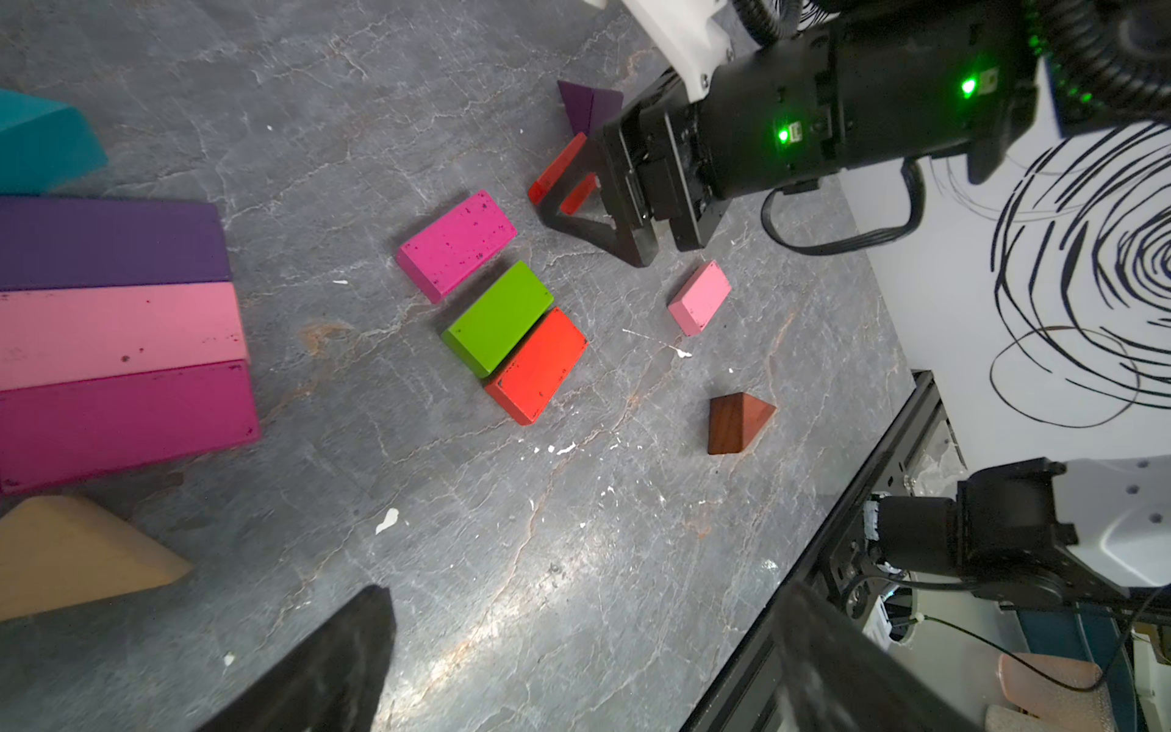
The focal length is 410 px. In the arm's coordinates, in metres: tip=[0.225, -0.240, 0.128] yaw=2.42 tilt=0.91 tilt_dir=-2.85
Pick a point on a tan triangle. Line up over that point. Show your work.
Tan triangle: at (95, 557)
Where the gripper would land: (437, 545)
Error right in the image ≈ -0.103 m
Error up in the image ≈ 0.007 m, after correcting for the viewing angle (in raw pixels, the point is below the landing spot)
Image right, in the arm's axes = (cos(yaw), sin(yaw)) = (cos(2.42), sin(2.42)) = (-0.751, 0.661)
Image up, in the arm's axes = (-sin(yaw), cos(yaw)) = (-0.661, -0.751)
Move = error right × image right + error up × image up = -0.103 × (-0.751, 0.661) + 0.007 × (-0.661, -0.751) = (0.073, -0.073) m
Target = tip + move = (0.225, -0.240) + (0.073, -0.073) = (0.298, -0.313) m
Distance to move = √(0.073² + (-0.073)²) = 0.103 m
Already lined up (within 0.02 m)? 0.103 ≥ 0.02, so no
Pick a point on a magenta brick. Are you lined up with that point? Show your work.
Magenta brick: at (445, 252)
Where the gripper would land: (437, 545)
Error right in the image ≈ -0.012 m
Error up in the image ≈ 0.130 m
Image right, in the arm's axes = (cos(yaw), sin(yaw)) = (cos(2.42), sin(2.42)) = (-0.751, 0.661)
Image up, in the arm's axes = (-sin(yaw), cos(yaw)) = (-0.661, -0.751)
Move = error right × image right + error up × image up = -0.012 × (-0.751, 0.661) + 0.130 × (-0.661, -0.751) = (-0.077, -0.106) m
Target = tip + move = (0.225, -0.240) + (-0.077, -0.106) = (0.148, -0.346) m
Distance to move = √((-0.077)² + (-0.106)²) = 0.131 m
Lined up (within 0.02 m)? 0.131 ≥ 0.02, so no
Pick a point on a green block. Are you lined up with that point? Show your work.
Green block: at (490, 329)
Where the gripper would land: (437, 545)
Error right in the image ≈ 0.014 m
Error up in the image ≈ 0.098 m
Image right, in the arm's axes = (cos(yaw), sin(yaw)) = (cos(2.42), sin(2.42)) = (-0.751, 0.661)
Image up, in the arm's axes = (-sin(yaw), cos(yaw)) = (-0.661, -0.751)
Move = error right × image right + error up × image up = 0.014 × (-0.751, 0.661) + 0.098 × (-0.661, -0.751) = (-0.075, -0.064) m
Target = tip + move = (0.225, -0.240) + (-0.075, -0.064) = (0.150, -0.304) m
Distance to move = √((-0.075)² + (-0.064)²) = 0.099 m
Lined up (within 0.02 m)? 0.099 ≥ 0.02, so no
